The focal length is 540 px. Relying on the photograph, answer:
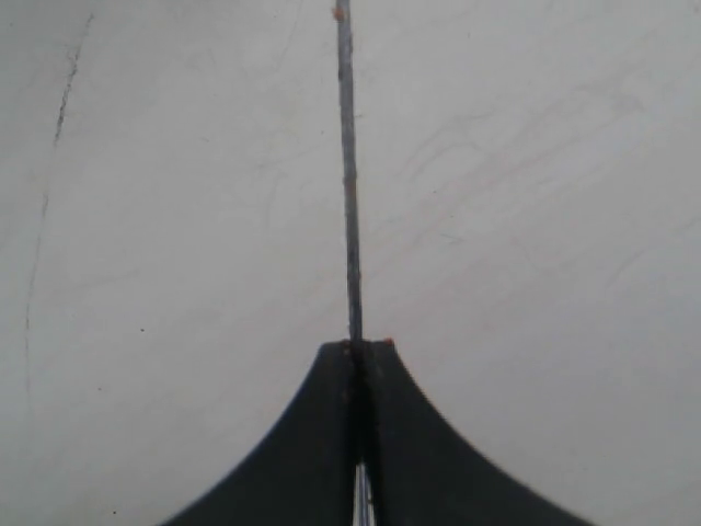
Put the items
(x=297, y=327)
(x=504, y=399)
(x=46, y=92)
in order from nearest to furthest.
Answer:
(x=504, y=399) → (x=297, y=327) → (x=46, y=92)

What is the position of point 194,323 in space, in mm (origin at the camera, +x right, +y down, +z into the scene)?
(-74, 41, 260)

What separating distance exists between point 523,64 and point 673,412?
143 mm

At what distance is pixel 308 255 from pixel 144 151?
0.307 ft

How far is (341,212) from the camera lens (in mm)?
232

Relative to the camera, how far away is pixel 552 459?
22.0cm

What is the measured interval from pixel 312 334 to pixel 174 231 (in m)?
0.082

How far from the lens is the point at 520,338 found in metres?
0.217

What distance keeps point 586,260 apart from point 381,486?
6.39 inches

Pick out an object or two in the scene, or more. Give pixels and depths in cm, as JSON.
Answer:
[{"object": "metal skewer", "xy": [348, 218], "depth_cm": 23.1}]

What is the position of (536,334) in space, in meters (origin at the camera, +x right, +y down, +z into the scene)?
(0.075, 0.038, 0.215)

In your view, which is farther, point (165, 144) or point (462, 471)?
point (165, 144)

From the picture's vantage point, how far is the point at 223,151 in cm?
24.4

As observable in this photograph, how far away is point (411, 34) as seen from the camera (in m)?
0.214

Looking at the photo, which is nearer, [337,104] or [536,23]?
[536,23]

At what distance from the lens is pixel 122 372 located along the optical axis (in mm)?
276

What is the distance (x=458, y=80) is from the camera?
0.692ft

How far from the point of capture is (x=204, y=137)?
24.5cm
